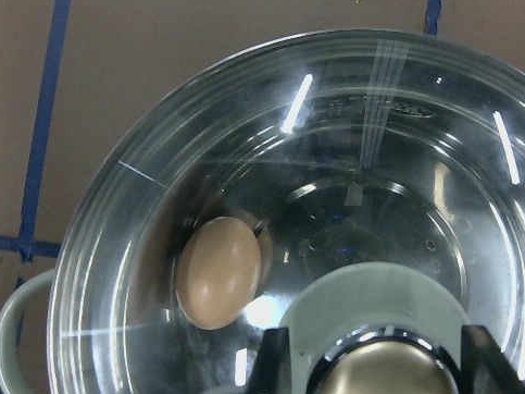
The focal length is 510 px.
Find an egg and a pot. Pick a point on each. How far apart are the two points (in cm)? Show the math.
Egg: pixel (219, 269), depth ≈ 25.9 cm
Pot: pixel (395, 148), depth ≈ 27.1 cm
Difference across the image ≈ 11.1 cm
Depth difference = 27.1 - 25.9 = 1.2 cm
Distance = √(difference across the image² + depth difference²) = √(11.1² + 1.2²) = 11.2 cm
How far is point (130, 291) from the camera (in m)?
0.21
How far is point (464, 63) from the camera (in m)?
0.21
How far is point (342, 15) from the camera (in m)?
0.34
